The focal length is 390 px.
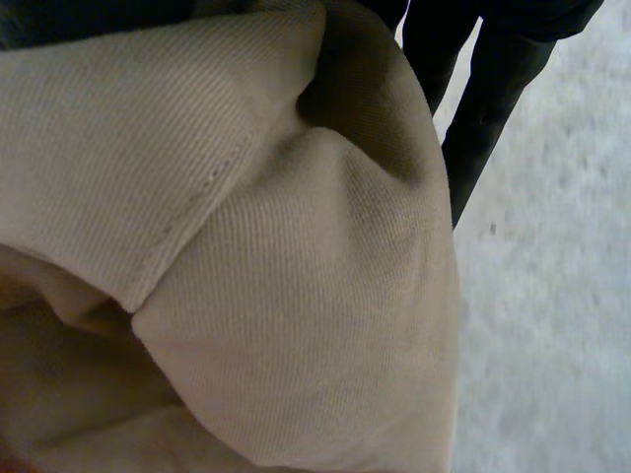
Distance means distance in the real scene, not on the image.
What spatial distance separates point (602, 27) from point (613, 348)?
42.9 centimetres

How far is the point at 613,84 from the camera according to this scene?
50.8 cm

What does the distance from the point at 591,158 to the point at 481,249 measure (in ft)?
0.620

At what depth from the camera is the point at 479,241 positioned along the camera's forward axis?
465 millimetres

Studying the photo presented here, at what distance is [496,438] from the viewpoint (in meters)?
0.412

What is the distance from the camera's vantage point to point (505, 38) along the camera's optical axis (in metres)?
0.098

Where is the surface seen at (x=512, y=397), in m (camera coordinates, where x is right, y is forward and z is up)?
(0.219, 0.421, -0.180)

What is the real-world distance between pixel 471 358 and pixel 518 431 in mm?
86

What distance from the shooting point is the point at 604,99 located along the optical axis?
50.4cm

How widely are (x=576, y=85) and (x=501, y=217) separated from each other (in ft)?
0.714

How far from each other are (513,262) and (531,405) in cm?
15.8

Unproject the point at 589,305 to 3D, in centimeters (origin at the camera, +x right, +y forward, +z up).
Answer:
(31.7, 44.1, -8.3)

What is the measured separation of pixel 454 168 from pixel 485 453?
1.348 ft

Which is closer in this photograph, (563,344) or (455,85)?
(563,344)

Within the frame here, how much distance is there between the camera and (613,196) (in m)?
0.471

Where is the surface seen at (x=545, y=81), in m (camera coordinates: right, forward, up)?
(0.312, 0.514, 0.203)

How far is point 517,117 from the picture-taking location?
503mm

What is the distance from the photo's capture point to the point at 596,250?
456 millimetres

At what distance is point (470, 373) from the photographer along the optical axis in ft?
1.408
